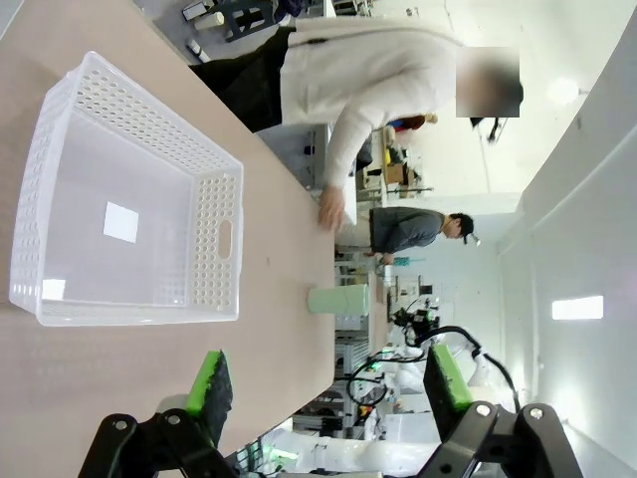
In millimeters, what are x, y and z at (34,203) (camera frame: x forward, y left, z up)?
(226, 219, 34)

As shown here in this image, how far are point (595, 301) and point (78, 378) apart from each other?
12.119ft

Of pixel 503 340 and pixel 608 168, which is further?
pixel 503 340

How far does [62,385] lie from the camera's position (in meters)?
0.27

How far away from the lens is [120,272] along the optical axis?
373 millimetres

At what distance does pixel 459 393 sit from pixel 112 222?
385 mm

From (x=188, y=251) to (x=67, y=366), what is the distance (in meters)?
0.25

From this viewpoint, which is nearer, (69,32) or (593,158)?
(69,32)

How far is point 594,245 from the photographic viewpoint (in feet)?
8.55

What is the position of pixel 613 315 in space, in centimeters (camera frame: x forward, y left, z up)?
(226.7, -259.2, -58.5)

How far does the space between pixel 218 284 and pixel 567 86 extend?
418.3 centimetres

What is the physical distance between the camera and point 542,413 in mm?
87

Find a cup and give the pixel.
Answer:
(337, 300)

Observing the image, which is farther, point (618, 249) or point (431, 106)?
point (618, 249)

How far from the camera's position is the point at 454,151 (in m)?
3.75

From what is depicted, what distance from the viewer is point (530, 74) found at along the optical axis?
121.22 inches

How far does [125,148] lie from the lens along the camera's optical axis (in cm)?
38.6

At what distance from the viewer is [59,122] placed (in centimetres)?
22.3
